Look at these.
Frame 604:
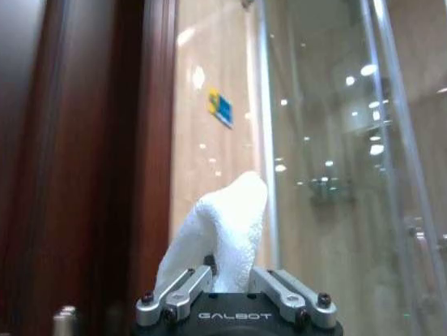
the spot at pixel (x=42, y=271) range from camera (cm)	38.6
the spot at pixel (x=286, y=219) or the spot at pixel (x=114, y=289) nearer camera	spot at pixel (x=114, y=289)
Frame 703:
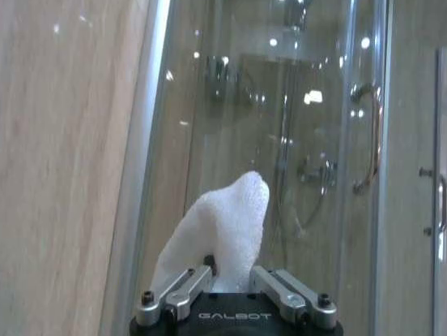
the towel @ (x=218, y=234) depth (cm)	17.2
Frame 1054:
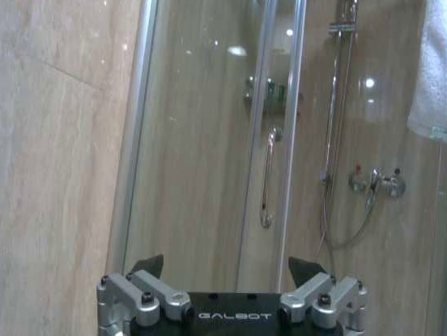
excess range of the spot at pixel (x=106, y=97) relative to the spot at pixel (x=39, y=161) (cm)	11.1
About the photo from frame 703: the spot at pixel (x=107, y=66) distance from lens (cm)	32.8
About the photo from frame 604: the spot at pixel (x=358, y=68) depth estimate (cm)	85.0
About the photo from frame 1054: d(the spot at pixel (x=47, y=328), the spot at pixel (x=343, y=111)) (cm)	120.0
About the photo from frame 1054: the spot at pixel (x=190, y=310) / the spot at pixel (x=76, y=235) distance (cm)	55.9
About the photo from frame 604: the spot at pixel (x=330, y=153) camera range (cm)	83.8
